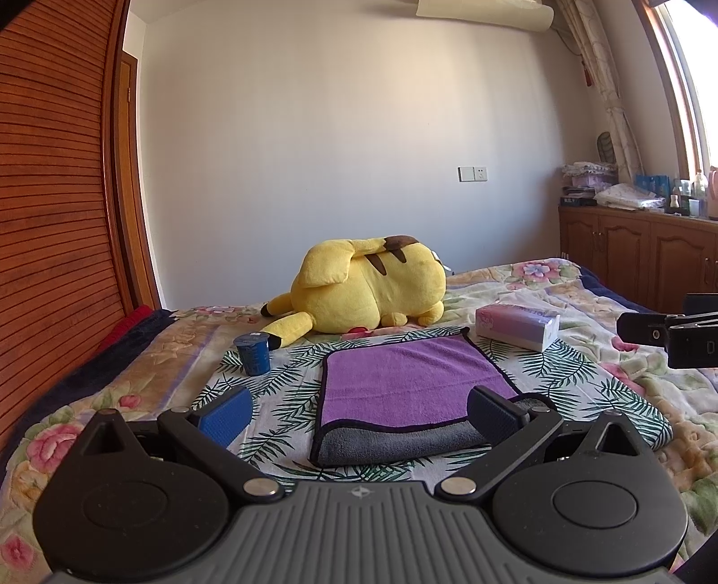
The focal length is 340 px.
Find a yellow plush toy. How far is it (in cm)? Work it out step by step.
Location: (368, 282)
Edge pixels: (347, 239), (360, 328)
Span in the image = sqrt((360 - 347)^2 + (328 - 239)^2) = 90 px
Actual span ≈ 21.8 cm
Distance = focal length * actual span / span in the image = 340 * 21.8 / 90 = 82.4 cm
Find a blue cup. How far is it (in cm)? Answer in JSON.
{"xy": [253, 354], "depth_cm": 57.4}
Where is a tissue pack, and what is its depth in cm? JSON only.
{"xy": [518, 325], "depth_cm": 57.1}
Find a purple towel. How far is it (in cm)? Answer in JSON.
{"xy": [404, 382], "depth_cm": 51.1}
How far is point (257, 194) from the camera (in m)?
1.687
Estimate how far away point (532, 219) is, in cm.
178.3
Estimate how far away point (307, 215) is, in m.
1.743
